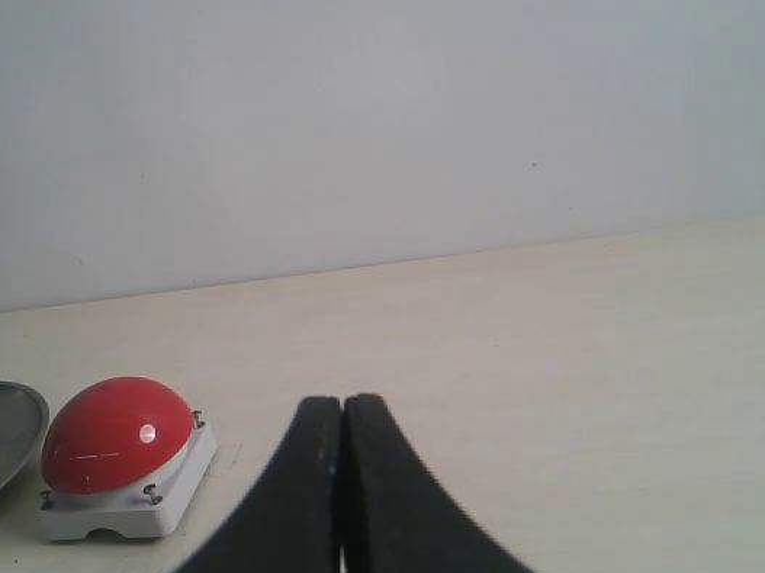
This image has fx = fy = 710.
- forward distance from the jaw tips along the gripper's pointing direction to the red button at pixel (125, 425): 25.3 cm
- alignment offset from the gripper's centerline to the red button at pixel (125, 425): 11.9 cm left; 16.6 cm down
